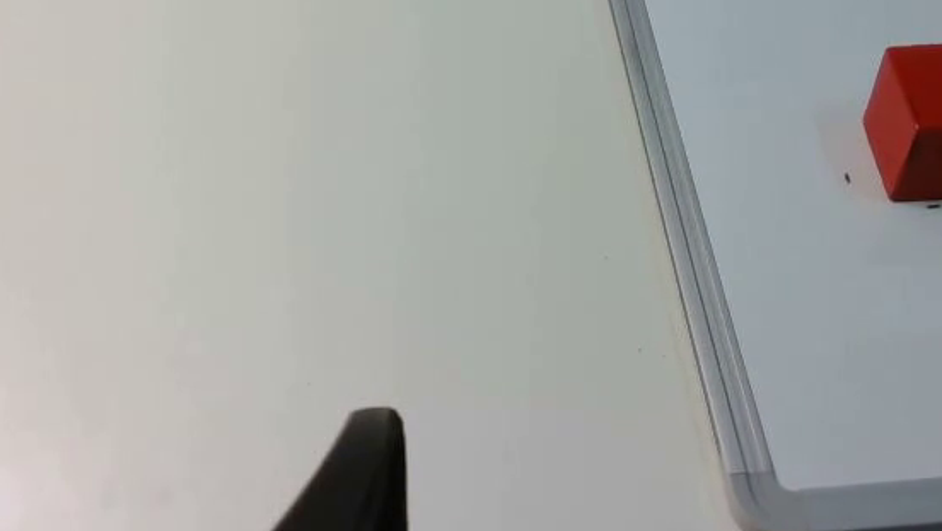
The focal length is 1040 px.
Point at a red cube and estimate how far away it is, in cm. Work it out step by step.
Pixel: (934, 120)
Edges: (928, 45), (928, 200)
Span in the image = 200 - 45 = 155 px
True span ≈ 6.8 cm
Depth = focal length * true span / span in the image = 1040 * 6.8 / 155 = 45.6 cm
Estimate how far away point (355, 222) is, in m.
0.493
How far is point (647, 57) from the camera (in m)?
0.547
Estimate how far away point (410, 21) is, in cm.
58.5
